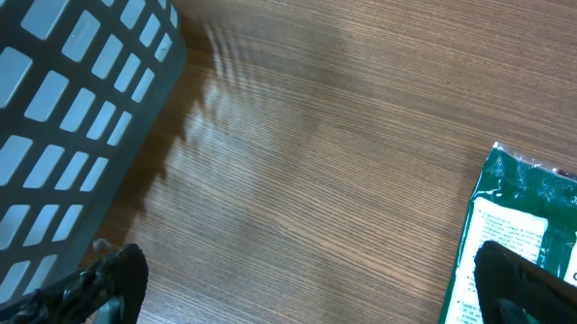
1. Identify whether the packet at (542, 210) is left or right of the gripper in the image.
Looks like right.
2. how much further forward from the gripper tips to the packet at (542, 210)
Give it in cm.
About 12.0 cm.
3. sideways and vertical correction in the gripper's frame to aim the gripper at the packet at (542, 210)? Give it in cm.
You'd move 17.3 cm right and 7.2 cm down.
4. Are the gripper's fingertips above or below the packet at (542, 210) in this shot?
In the shot, the gripper's fingertips are below the packet at (542, 210).
